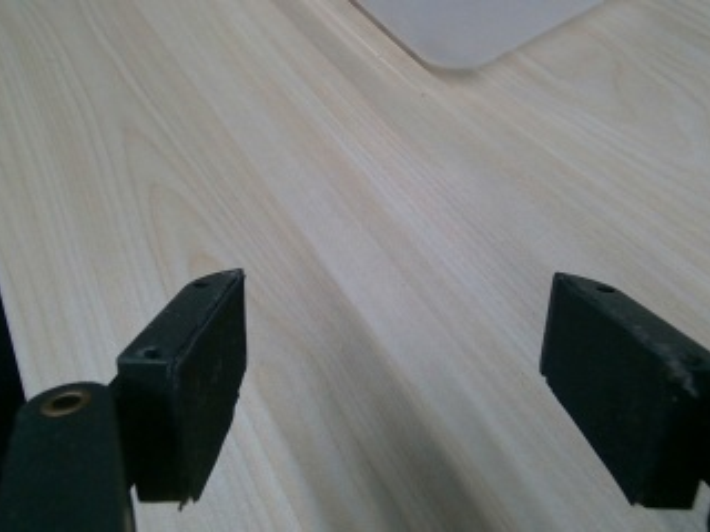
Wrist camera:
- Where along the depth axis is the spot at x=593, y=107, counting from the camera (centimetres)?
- Roughly 18.6 cm.
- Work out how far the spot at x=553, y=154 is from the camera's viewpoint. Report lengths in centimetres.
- It's about 17.7 cm away.
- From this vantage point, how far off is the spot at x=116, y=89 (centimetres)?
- 23.3 cm, roughly.
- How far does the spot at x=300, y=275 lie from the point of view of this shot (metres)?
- The depth is 0.165 m.
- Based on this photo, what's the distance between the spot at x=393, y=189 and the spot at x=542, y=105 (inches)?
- About 2.8 in, straight-line.
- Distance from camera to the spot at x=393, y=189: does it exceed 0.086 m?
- Yes
